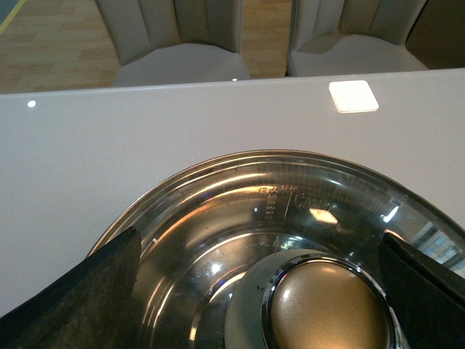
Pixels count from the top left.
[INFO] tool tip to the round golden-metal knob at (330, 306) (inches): 1.2
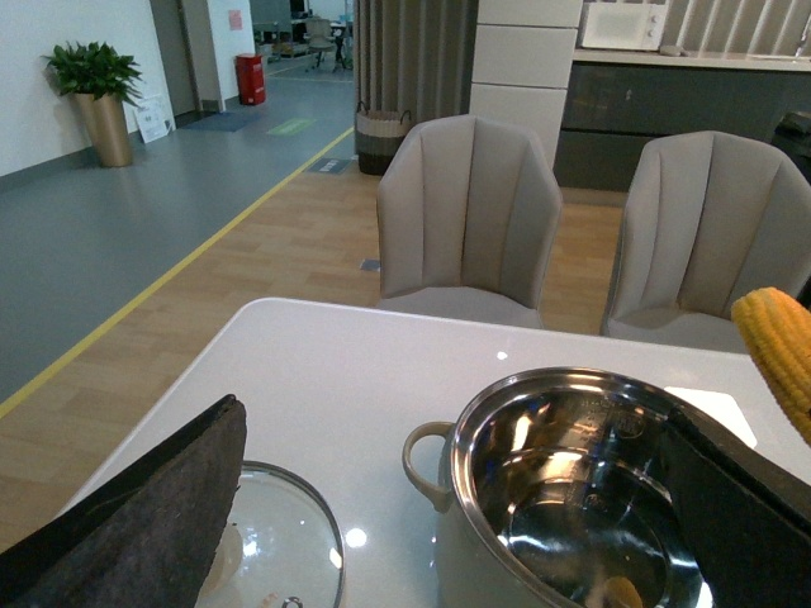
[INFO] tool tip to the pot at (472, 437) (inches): 12.3
